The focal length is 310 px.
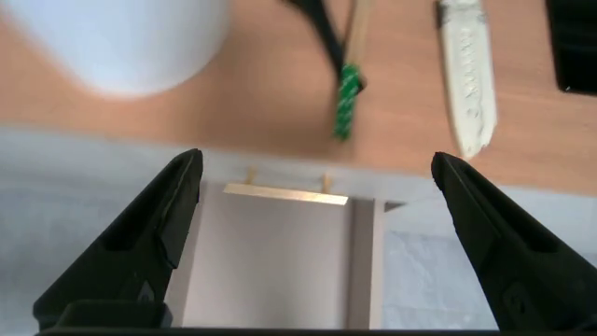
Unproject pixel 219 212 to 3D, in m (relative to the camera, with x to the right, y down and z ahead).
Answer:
(-0.163, 0.095, 0.645)

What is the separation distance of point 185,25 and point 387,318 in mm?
1010

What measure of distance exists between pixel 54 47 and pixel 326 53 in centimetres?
21.2

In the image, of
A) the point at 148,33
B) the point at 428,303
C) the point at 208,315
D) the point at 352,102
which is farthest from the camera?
the point at 428,303

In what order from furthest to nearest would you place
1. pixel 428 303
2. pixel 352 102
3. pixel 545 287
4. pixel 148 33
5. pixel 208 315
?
pixel 428 303
pixel 208 315
pixel 352 102
pixel 148 33
pixel 545 287

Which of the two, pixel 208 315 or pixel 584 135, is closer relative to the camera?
pixel 584 135

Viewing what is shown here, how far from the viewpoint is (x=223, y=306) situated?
0.608 meters

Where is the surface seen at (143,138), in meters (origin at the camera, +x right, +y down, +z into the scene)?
(-0.132, -0.025, 0.260)

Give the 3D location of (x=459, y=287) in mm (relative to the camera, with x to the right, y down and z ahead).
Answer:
(536, 399, 1001)

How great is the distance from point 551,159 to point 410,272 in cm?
80.7

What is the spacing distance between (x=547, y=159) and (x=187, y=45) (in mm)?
342

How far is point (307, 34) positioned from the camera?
301mm

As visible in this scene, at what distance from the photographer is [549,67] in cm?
32.5

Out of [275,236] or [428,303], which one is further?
[428,303]

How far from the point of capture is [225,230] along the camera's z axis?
2.100 feet

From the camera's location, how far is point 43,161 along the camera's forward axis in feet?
1.400

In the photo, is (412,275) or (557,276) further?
(412,275)

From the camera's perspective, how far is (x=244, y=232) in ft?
2.114

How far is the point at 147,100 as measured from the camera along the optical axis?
0.870ft

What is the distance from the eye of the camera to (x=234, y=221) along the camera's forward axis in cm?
64.7

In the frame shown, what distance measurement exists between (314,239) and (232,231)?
0.174 meters

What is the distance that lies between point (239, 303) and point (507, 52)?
1.964 ft

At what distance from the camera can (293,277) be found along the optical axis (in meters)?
0.634
